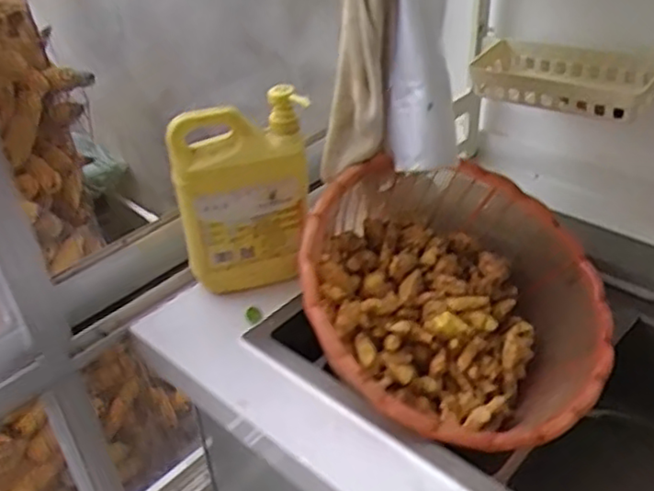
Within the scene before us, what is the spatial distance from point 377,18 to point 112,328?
44.8cm

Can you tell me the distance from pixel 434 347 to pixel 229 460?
51.0cm

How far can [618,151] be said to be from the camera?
89.4 centimetres

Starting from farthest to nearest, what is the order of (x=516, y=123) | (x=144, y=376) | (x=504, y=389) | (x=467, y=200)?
(x=144, y=376), (x=516, y=123), (x=467, y=200), (x=504, y=389)

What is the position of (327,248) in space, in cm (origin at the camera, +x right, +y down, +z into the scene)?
(0.0, 0.4, 77.4)

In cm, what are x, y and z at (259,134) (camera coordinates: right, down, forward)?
(-7.1, -11.6, 69.7)

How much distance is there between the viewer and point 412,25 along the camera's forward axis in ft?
2.15

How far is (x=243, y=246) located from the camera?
2.512ft

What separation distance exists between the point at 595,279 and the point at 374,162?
0.950 ft

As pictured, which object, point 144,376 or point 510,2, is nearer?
point 510,2

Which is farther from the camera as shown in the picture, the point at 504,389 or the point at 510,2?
the point at 510,2

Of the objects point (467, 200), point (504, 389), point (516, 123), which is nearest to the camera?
point (504, 389)

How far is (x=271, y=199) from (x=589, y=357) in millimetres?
385

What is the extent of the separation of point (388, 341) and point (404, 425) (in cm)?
12.6

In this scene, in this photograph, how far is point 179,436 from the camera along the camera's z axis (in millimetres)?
1774

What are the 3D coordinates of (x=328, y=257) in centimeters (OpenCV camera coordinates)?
(0.1, 1.4, 77.1)

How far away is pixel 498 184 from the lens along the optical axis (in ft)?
2.73

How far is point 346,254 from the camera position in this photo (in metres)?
0.78

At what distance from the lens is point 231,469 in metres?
1.10

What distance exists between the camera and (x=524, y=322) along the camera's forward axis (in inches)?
31.88

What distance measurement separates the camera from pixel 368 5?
66.7cm

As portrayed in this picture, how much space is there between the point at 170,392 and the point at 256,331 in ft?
3.79

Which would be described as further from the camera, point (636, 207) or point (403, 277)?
point (636, 207)
